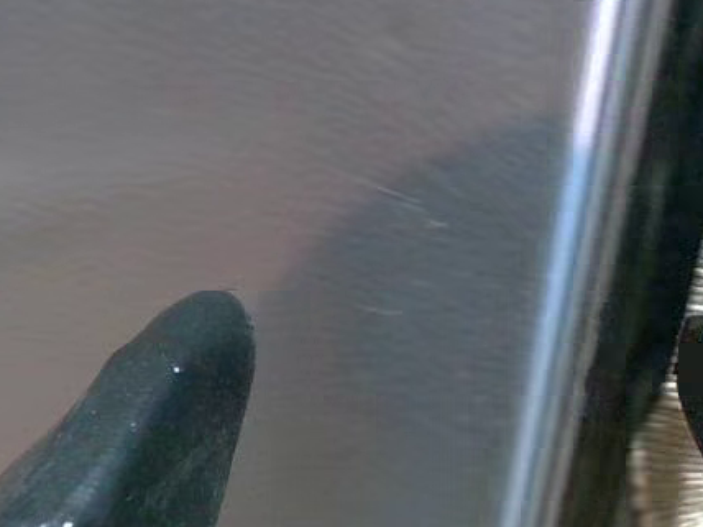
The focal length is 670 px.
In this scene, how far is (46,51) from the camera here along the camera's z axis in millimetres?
128

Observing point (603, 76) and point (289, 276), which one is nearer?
point (603, 76)

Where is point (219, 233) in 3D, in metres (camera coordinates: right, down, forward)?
(-0.024, -0.005, 0.126)

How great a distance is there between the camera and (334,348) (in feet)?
0.41

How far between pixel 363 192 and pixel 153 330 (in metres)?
0.04

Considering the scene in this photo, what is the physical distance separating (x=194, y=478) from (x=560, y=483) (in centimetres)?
6.7

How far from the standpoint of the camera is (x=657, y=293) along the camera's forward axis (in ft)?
0.32

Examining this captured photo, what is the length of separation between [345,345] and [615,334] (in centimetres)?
4.7

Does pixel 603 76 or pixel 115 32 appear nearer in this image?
pixel 603 76

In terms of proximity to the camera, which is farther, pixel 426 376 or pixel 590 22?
pixel 426 376

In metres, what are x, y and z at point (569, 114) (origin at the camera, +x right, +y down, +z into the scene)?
(0.032, -0.022, 0.096)

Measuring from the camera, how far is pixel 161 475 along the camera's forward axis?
0.07 meters

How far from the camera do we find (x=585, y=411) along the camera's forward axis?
10.8 cm

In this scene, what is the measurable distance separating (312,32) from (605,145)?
0.05 meters

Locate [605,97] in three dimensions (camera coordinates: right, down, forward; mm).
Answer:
(37, -24, 93)

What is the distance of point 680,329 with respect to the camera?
10.0 centimetres

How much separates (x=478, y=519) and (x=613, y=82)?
0.270 ft

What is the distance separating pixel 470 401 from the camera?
118 mm

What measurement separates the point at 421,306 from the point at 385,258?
1.0 cm

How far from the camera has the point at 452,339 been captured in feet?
0.38

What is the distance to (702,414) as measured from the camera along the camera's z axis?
0.301 feet
